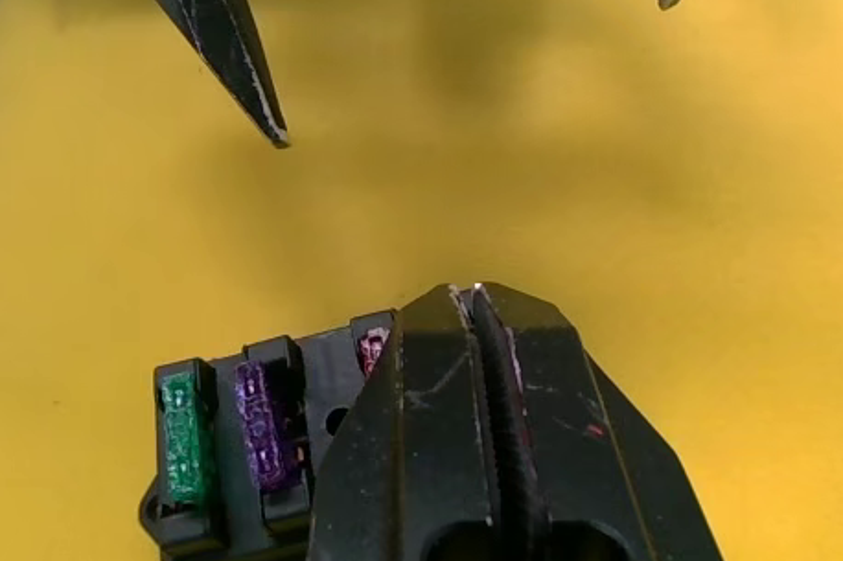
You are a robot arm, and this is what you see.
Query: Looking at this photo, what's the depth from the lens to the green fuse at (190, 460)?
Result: 11.5 cm.
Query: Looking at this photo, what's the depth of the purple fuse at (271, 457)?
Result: 11.1 cm.
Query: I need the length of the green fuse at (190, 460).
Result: 2.1 cm.
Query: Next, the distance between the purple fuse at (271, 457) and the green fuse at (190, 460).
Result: 1.4 cm.
